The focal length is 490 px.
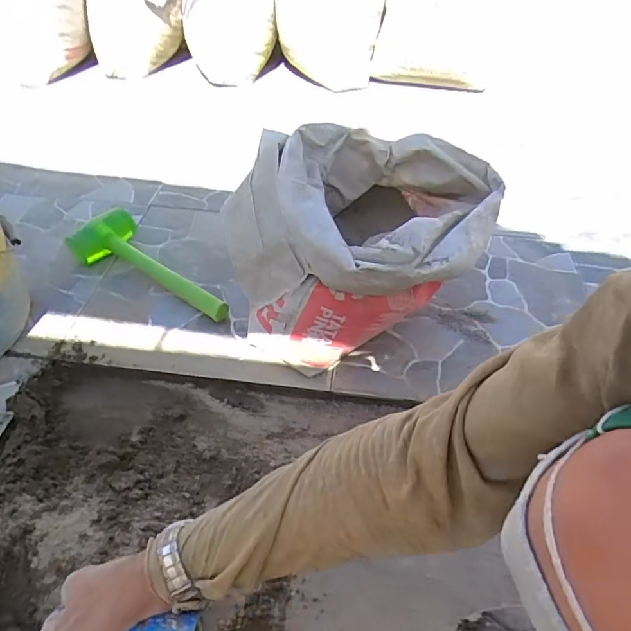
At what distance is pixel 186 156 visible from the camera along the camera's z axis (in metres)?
1.574

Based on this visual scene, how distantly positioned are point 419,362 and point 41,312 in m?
0.583

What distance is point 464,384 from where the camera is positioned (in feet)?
1.077

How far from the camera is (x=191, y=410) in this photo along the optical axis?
0.668 meters

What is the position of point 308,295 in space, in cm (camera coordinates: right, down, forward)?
(-0.9, -2.6, 62.3)

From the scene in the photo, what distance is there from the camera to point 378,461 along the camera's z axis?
359 millimetres

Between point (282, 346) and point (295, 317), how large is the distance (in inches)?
2.04

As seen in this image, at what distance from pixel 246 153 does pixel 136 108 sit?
0.349 m

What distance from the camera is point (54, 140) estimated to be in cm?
149.3

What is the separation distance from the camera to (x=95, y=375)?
27.37 inches

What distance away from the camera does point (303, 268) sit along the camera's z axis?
614 mm

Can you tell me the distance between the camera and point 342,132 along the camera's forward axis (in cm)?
70.0

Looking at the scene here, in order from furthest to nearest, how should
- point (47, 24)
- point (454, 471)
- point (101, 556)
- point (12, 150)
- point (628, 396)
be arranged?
point (12, 150)
point (47, 24)
point (101, 556)
point (454, 471)
point (628, 396)

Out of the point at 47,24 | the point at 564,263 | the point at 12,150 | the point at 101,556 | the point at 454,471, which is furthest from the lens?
the point at 12,150

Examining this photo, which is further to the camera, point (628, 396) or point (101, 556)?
point (101, 556)

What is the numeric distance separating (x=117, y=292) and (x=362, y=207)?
1.373ft

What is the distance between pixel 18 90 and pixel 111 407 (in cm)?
116.3

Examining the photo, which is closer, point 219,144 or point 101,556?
point 101,556

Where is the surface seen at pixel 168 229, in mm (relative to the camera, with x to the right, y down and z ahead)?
(-270, -159, 895)

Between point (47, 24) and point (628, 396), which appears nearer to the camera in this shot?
point (628, 396)

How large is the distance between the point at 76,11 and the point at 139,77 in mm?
216

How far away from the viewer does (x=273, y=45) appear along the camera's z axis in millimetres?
1371

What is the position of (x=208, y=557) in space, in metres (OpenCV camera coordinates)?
(-0.084, 0.190, 0.387)
